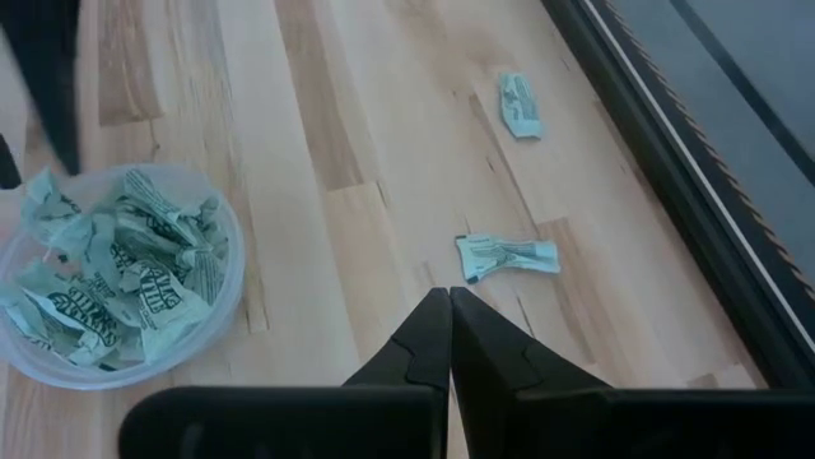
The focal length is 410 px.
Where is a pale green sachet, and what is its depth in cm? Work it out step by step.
Location: (490, 254)
Edges: (461, 260), (555, 247)
Span in the image = √((555 − 461)² + (260 − 247)²) = 95 px
Physical span ≈ 5.8 cm
Depth = focal length × physical span / span in the image = 410 × 5.8 / 95 = 25.0 cm
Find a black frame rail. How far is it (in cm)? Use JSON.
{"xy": [765, 293], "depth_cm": 24.5}
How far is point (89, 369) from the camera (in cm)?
17.0
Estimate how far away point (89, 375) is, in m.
0.166
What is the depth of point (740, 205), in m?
0.269
